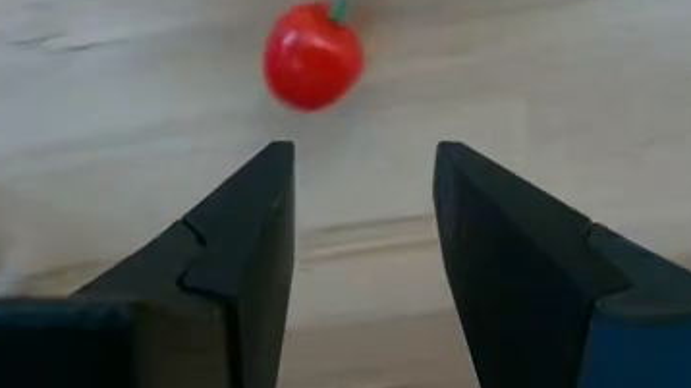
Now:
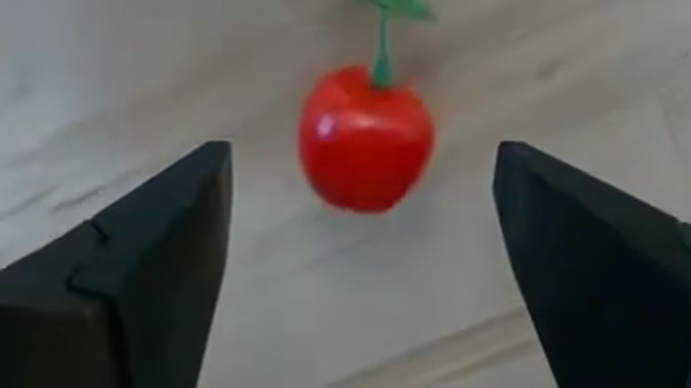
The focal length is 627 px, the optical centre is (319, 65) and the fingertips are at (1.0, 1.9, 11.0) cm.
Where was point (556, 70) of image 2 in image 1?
[459, 52]
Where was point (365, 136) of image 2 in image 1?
[317, 54]
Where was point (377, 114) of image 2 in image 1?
[329, 41]
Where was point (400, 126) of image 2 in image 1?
[343, 54]
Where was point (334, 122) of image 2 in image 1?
[297, 39]
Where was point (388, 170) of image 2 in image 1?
[325, 84]
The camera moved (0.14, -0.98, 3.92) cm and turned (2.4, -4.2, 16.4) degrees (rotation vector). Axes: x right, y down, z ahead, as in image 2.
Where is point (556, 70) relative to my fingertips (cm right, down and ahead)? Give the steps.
Same point in image 1: (459, 52)
Lens distortion: small
With the camera's turn undone = (459, 52) rotated by (-2.4, 4.2, -16.4) degrees = (501, 32)
Parallax in x = 501 - 556 = -55 px
Pixels from centre = 501 - 319 = 182 px
Depth = (focal length × move right - pixels from centre × move ahead) / parallax = (627 × 0.14 - 182 × 3.92) / (-55) = (87.78 - 713.44) / (-55) = -625.66 / (-55) = 11.4 cm
Right of the camera = (x - centre x) × depth / focal length = (556 - 319) × 11.4 / 627 = 4.3 cm
Down from the camera = (y - centre y) × depth / focal length = (70 - 65) × 11.4 / 627 = 0.1 cm
Offset = (right, down, depth) - fingertips = (4.3, 0.1, 11.4) - (1.0, 1.9, 11.0) = (3.3, -1.8, 0.4) cm
Between the fingers? maybe
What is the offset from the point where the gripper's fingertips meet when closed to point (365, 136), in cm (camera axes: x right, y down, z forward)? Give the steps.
Same point in image 1: (317, 54)
Lens distortion: small
With the camera's turn undone = (317, 54) rotated by (-2.4, 4.2, -16.4) degrees = (363, 74)
Parallax in y = 74 - 136 = -62 px
Pixels from centre = 74 - 65 = 9 px
Depth = (focal length × move down - pixels from centre × move ahead) / parallax = (627 × (-0.98) - 9 × 3.92) / (-62) = (-614.46 - 35.28) / (-62) = -649.74 / (-62) = 10.5 cm
Right of the camera = (x - centre x) × depth / focal length = (365 - 319) × 10.5 / 627 = 0.8 cm
Down from the camera = (y - centre y) × depth / focal length = (136 - 65) × 10.5 / 627 = 1.2 cm
Offset = (right, down, depth) - fingertips = (0.8, 1.2, 10.5) - (1.0, 1.9, 11.0) = (-0.2, -0.7, -0.5) cm
Between the fingers? yes
